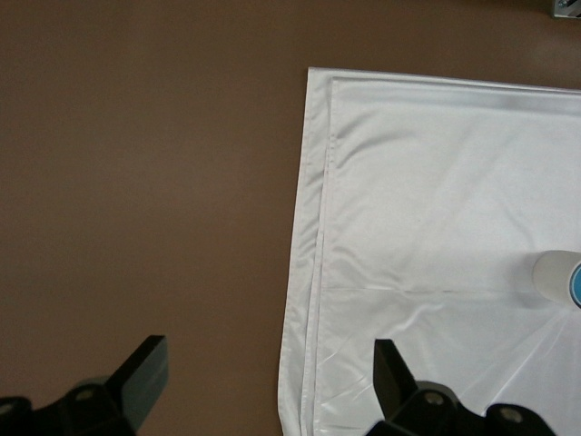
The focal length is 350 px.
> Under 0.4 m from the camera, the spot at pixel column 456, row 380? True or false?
false
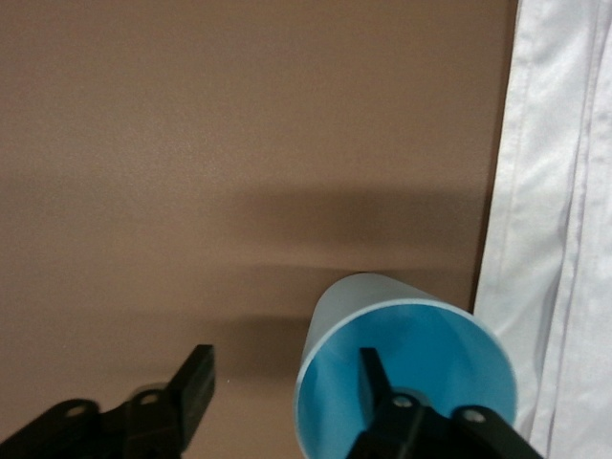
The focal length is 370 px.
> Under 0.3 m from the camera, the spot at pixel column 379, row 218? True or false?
true
